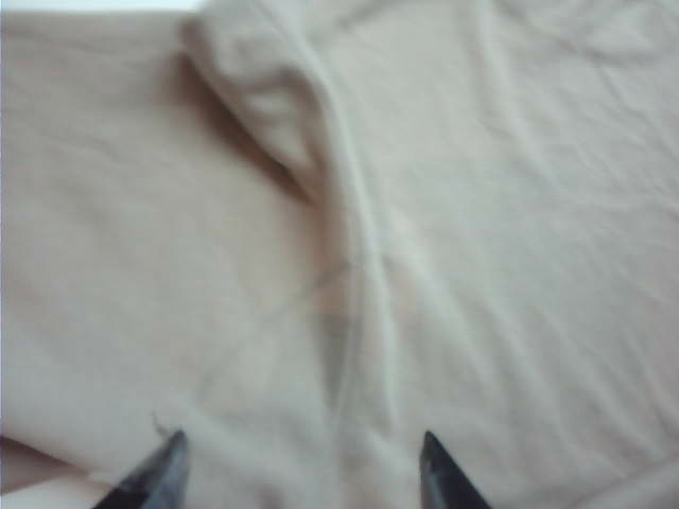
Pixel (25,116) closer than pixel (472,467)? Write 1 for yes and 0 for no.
1
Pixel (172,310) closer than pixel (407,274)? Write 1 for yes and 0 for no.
1
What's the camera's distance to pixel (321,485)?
19 cm
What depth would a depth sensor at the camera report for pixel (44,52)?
18 cm
